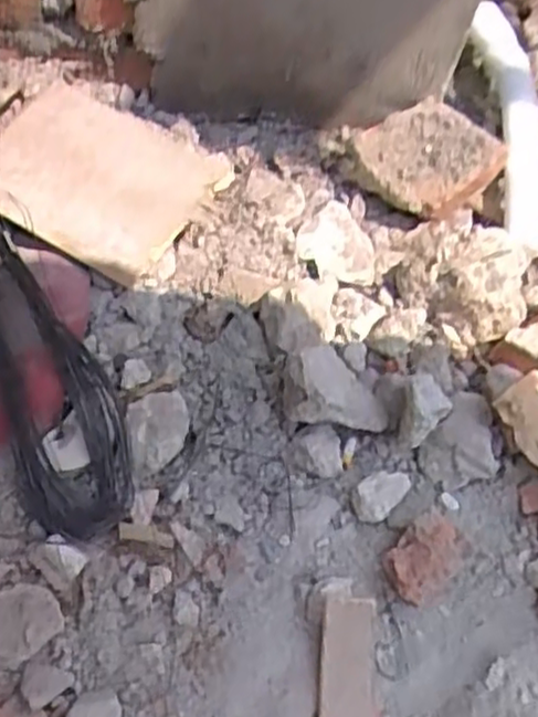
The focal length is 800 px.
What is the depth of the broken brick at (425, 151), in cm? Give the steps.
Endpoints: (348, 156), (506, 156)
True span: about 14.3 cm
Span in pixels = 506 - 348 = 158 px
Distance from the camera = focal length * true span / span in pixels = 800 * 14.3 / 158 = 72.4 cm
